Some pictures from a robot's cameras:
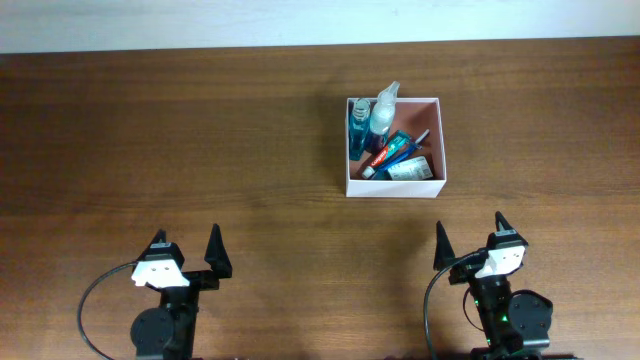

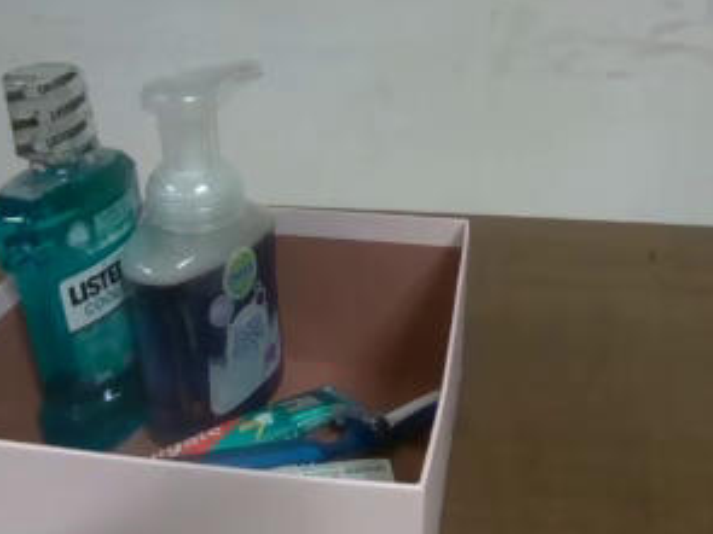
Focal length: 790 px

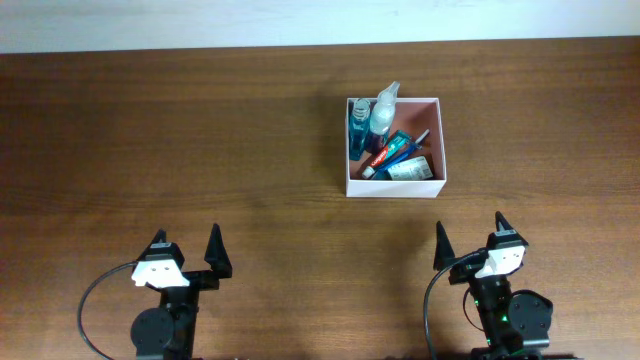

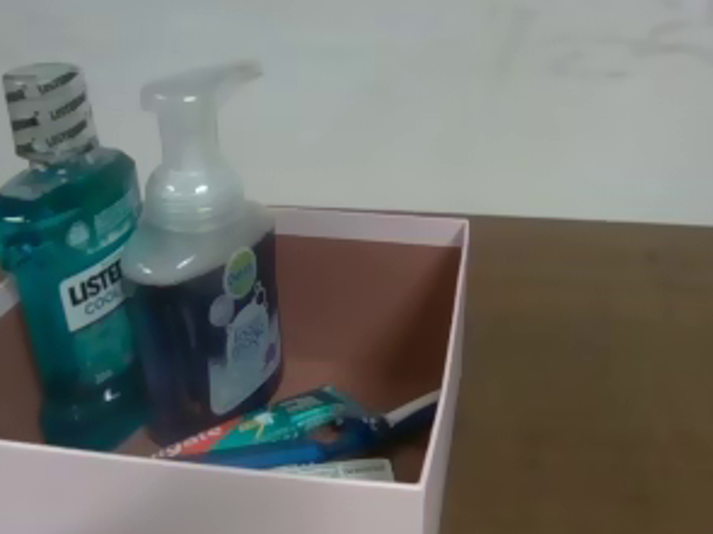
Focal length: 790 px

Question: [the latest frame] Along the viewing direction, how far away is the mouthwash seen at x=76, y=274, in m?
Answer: 0.331 meters.

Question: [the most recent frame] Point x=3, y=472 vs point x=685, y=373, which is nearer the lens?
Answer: Point x=3, y=472.

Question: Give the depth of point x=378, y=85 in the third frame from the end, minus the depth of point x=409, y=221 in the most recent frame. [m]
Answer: 0.211 meters.

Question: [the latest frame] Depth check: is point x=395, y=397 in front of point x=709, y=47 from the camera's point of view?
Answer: Yep.

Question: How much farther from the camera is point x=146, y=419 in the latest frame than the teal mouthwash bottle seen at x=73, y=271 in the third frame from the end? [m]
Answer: 0.052 meters.

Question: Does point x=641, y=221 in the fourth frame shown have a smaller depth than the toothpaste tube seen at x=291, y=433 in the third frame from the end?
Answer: Nope.

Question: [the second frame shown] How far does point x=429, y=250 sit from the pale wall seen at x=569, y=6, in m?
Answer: 0.260 meters.

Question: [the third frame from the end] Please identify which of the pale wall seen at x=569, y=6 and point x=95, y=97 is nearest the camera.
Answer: The pale wall seen at x=569, y=6.

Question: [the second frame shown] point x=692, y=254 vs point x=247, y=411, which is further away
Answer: Point x=692, y=254.

